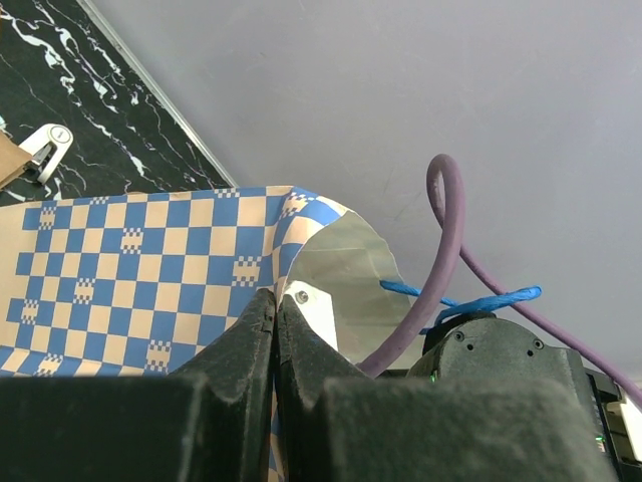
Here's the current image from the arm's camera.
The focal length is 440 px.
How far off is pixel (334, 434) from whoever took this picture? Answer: Around 3.1 centimetres.
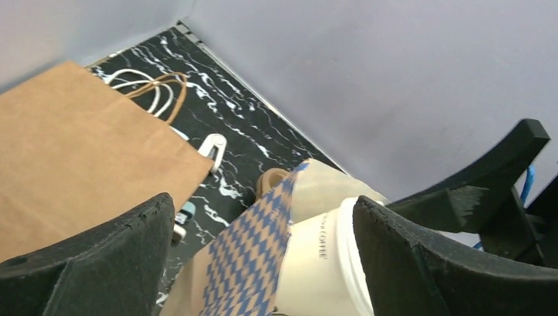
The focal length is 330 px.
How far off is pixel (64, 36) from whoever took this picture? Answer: Around 43.2 centimetres.
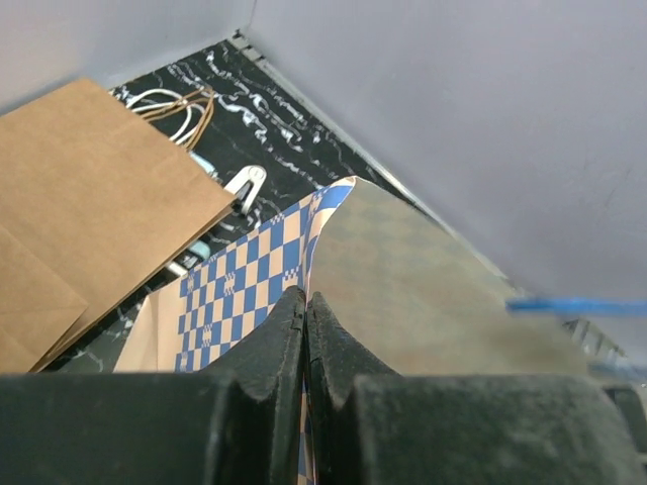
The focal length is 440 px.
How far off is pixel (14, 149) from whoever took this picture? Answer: Around 45.4 centimetres.
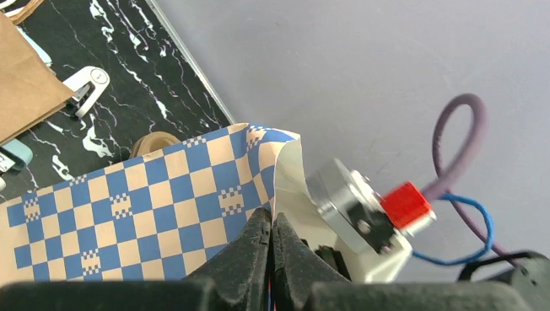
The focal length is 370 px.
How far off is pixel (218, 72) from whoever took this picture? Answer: Around 66.3 centimetres.
